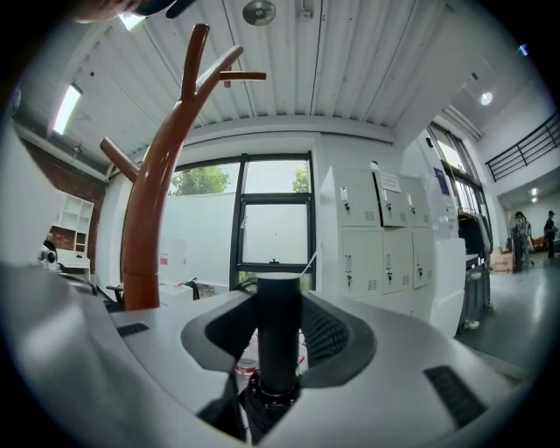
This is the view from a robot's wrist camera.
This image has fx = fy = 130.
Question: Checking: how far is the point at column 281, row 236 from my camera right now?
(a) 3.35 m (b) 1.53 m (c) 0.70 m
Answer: (b) 1.53 m

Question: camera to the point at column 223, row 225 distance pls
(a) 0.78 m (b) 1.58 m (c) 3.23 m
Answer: (b) 1.58 m

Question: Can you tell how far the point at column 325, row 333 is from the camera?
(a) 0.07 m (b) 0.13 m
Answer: (a) 0.07 m

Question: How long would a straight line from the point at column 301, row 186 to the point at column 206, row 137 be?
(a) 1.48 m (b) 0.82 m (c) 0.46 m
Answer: (a) 1.48 m

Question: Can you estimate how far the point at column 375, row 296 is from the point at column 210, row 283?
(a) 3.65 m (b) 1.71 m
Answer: (b) 1.71 m

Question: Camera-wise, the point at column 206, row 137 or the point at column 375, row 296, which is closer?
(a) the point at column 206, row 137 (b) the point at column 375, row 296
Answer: (b) the point at column 375, row 296

